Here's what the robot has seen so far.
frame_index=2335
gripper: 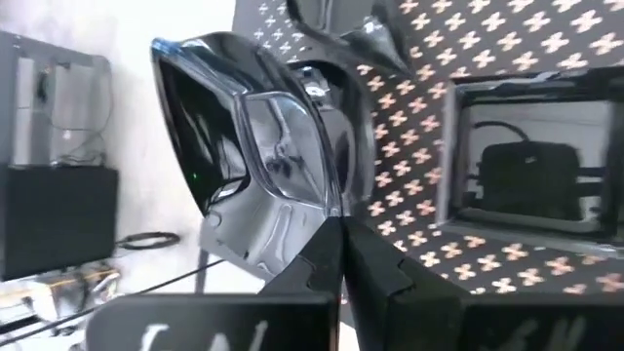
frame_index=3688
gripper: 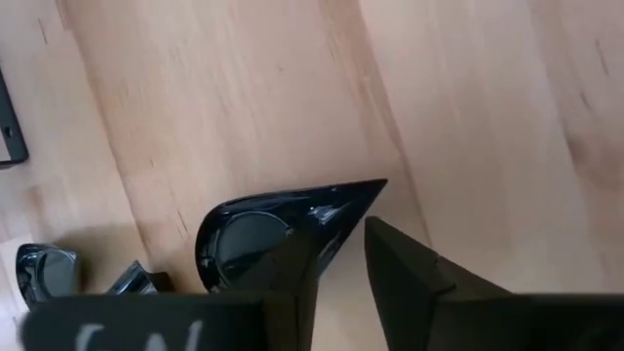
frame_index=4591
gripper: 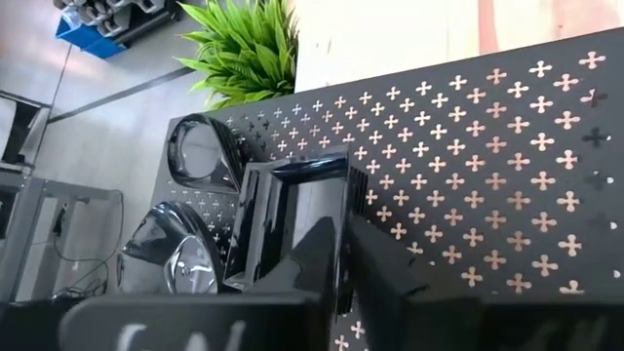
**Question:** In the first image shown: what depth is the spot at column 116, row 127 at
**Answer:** 2.01 metres

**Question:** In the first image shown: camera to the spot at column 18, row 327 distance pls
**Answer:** 2.45 metres

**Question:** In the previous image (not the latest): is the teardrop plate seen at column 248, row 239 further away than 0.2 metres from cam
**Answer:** no

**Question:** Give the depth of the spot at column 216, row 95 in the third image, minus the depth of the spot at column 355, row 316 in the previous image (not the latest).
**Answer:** 0.15 metres

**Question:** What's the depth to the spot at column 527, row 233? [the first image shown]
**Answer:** 0.13 metres

